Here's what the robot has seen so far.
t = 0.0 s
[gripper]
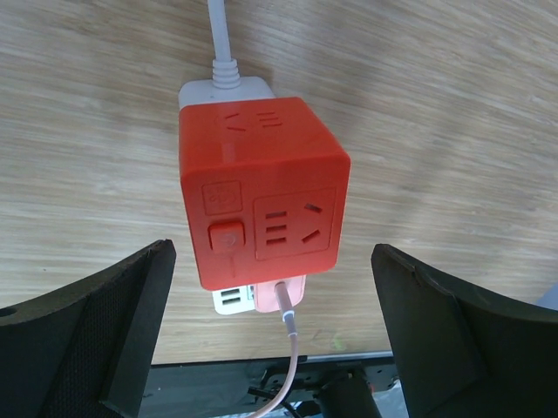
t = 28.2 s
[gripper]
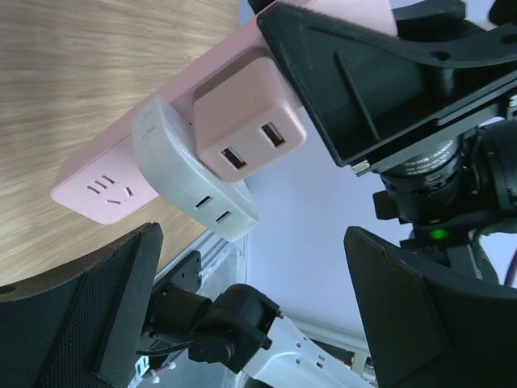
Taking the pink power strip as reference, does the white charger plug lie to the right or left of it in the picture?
right
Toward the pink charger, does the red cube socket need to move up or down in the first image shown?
down
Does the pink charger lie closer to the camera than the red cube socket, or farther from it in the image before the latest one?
farther
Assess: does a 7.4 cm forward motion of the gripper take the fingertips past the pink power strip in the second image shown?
yes
